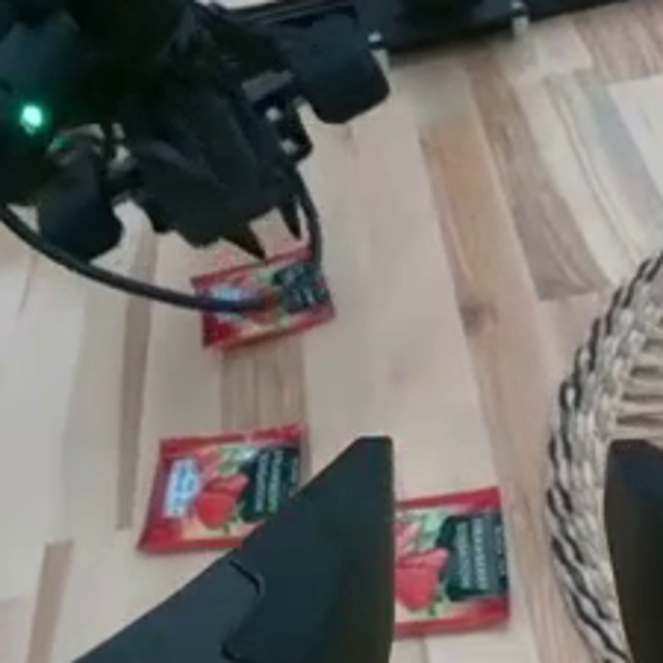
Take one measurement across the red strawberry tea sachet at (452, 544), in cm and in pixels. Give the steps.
Real size ≈ 6.1 cm
Opposite edges: (452, 496), (452, 629)
Size in pixels = 629 − 496 = 133 px
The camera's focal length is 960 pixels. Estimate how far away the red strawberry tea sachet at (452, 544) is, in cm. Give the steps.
Distance from the camera = focal length × real size ÷ size in pixels = 960 × 6.1 ÷ 133 = 44.0 cm
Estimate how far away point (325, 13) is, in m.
0.765
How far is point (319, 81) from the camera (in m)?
0.458
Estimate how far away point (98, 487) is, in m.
0.482
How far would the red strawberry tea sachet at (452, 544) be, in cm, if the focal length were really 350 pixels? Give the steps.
Distance from the camera = focal length × real size ÷ size in pixels = 350 × 6.1 ÷ 133 = 16.1 cm
